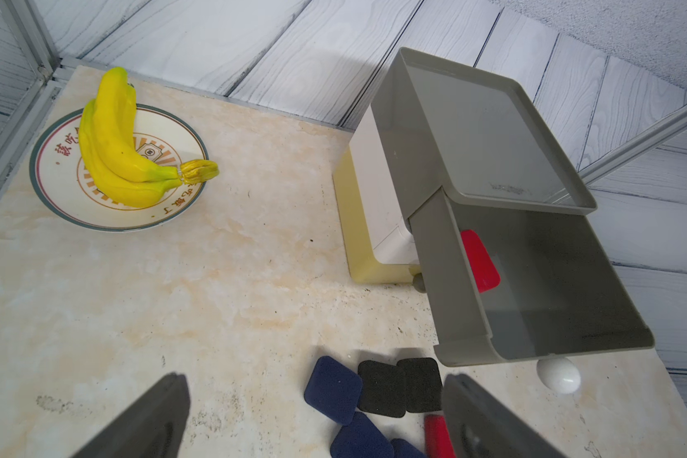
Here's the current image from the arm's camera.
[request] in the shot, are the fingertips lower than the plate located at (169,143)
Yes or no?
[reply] yes
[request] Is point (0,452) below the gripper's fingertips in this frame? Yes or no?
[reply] yes
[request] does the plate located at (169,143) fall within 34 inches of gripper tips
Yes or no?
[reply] yes
